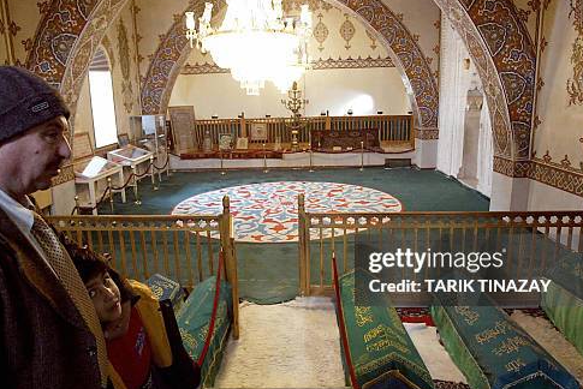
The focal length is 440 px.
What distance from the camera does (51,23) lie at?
5.74 meters

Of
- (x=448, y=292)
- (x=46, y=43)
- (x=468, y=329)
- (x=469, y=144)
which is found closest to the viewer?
(x=468, y=329)

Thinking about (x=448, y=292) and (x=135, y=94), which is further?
(x=135, y=94)

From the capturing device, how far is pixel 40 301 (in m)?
0.92

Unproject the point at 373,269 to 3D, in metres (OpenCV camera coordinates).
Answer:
(0.84, 0.78, 4.57)

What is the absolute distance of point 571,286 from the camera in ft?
12.5

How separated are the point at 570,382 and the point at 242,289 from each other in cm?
320

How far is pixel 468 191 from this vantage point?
9.07m

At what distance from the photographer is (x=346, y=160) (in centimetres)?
1216

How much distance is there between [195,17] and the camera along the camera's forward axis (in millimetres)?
11087

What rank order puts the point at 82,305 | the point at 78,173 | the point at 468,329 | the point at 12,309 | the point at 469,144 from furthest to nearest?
the point at 469,144
the point at 78,173
the point at 468,329
the point at 82,305
the point at 12,309

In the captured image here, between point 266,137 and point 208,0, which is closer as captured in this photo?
point 208,0

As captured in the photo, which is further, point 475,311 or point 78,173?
point 78,173

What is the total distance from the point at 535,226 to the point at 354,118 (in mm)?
10270

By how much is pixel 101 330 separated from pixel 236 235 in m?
5.46

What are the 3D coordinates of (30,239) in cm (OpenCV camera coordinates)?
(-59, 10, 99)

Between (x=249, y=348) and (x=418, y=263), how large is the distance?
6.45 feet

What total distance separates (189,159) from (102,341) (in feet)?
37.6

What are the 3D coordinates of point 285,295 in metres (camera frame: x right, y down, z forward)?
(-0.07, 1.09, 4.72)

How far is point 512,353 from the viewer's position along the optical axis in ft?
8.94

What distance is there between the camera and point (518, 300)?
4294mm

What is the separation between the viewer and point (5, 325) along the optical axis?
0.87m

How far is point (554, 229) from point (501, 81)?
2.10m
